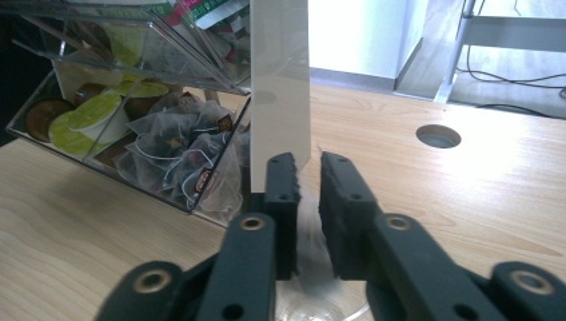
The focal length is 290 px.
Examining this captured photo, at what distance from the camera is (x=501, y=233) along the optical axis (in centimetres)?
24.3

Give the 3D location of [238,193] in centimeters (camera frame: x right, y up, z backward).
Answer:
(-3.6, -2.7, -23.4)

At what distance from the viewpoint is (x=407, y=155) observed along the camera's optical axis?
1.080 ft

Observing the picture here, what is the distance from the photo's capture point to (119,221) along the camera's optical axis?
0.289m

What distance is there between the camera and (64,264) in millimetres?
255

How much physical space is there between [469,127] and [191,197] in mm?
341

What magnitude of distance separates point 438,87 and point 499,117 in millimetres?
1492

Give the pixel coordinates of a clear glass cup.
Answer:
[321, 304]

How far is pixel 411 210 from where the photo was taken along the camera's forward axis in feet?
0.883

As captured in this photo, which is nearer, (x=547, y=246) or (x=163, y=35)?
(x=163, y=35)

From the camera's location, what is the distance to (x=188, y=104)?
11.13 inches

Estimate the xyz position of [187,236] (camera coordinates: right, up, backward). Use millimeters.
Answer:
(-88, -70, -269)

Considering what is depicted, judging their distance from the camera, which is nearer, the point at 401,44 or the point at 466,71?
the point at 401,44

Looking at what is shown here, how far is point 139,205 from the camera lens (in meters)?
0.304

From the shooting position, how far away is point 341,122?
0.394 m

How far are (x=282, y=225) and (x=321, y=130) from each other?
316 mm

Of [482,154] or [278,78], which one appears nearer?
[278,78]

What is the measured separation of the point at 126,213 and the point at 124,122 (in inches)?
3.73
